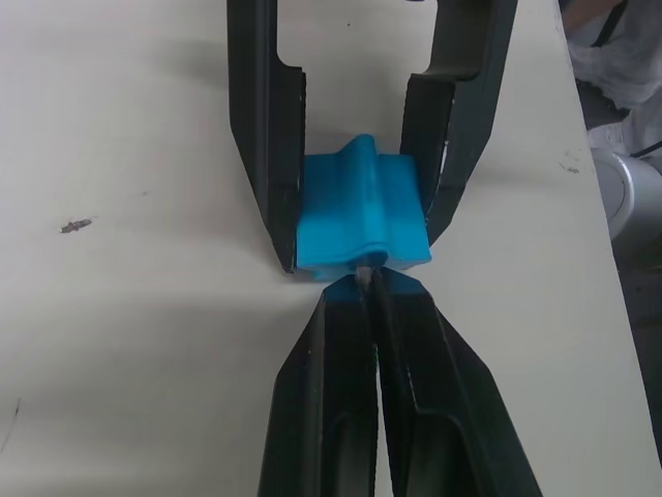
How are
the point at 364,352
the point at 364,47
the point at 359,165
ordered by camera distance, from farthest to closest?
the point at 364,47
the point at 359,165
the point at 364,352

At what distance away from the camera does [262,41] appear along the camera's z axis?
77 mm

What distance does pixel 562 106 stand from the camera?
0.142 meters

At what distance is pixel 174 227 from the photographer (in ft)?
0.336

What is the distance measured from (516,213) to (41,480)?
0.438ft

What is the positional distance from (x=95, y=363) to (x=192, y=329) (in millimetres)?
22

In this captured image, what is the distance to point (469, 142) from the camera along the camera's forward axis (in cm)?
9.0

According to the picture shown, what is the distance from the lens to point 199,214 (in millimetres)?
104

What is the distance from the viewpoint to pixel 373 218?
0.090m

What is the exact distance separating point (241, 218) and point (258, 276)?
0.053ft

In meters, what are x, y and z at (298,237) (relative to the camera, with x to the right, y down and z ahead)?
(-0.007, -0.002, 0.092)

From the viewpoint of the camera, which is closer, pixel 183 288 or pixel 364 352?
pixel 364 352

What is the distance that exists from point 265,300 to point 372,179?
39mm

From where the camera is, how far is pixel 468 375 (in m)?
0.064

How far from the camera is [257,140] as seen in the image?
0.083 m

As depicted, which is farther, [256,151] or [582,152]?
[582,152]

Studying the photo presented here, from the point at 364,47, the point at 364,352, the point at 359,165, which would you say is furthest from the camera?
the point at 364,47

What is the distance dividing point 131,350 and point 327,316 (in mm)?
50

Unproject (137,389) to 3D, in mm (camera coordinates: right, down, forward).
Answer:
(-43, 31, 89)

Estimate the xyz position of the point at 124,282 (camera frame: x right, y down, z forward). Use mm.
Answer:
(-50, 8, 97)

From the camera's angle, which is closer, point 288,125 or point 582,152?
point 288,125

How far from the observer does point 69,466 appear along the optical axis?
8.3 cm

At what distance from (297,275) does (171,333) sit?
0.033m
